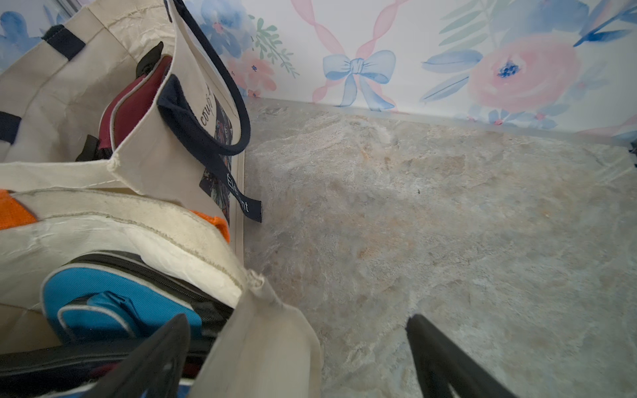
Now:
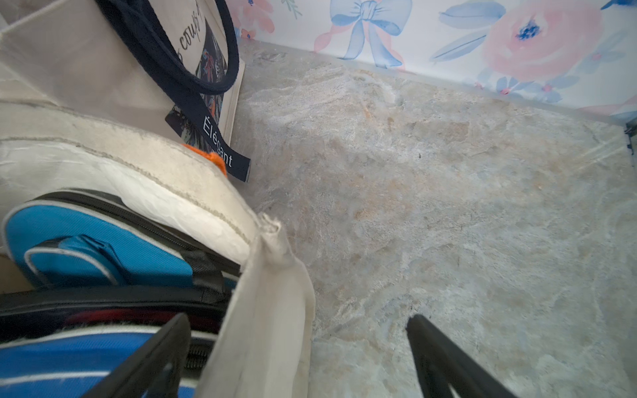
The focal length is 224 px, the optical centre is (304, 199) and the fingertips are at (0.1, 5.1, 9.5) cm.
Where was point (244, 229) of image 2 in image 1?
[241, 281]
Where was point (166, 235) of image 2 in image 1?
[178, 288]
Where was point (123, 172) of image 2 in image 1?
[144, 234]
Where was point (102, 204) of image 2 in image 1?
[125, 263]
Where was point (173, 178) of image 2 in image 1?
[184, 238]
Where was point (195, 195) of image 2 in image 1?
[202, 252]
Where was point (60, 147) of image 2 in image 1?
[91, 218]
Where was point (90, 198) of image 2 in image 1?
[115, 258]
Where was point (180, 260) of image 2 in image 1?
[191, 311]
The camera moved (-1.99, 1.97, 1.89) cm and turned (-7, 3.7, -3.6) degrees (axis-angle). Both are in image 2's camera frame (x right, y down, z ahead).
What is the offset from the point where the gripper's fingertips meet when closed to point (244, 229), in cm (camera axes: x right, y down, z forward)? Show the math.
Same point in image 1: (241, 281)
Lens distortion: small, but non-square pixels can throw off triangulation
Estimated depth ≈ 13.8 cm
Right of the camera = (x − centre x) × depth / focal length = (244 − 304) × 13.8 / 224 = -3.7 cm
Down from the camera = (y − centre y) × depth / focal length = (229 − 199) × 13.8 / 224 = 1.8 cm
From the fingertips = (right, down, depth) − fingertips = (-3.7, 1.8, 13.8) − (0.1, 5.1, 9.5) = (-3.8, -3.3, 4.3) cm
If I closed now, would that point be between the fingertips? no
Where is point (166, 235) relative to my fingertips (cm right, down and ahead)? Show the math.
Same point in image 1: (178, 288)
Lens distortion: small, but non-square pixels can throw off triangulation
Estimated depth ≈ 16.1 cm
Right of the camera = (x − centre x) × depth / focal length = (166 − 304) × 16.1 / 224 = -9.9 cm
Down from the camera = (y − centre y) × depth / focal length = (235 − 199) × 16.1 / 224 = 2.6 cm
From the fingertips = (right, down, depth) − fingertips = (-9.9, 2.6, 16.1) − (0.1, 5.1, 9.5) = (-10.0, -2.5, 6.6) cm
If I closed now, would that point be between the fingertips? no
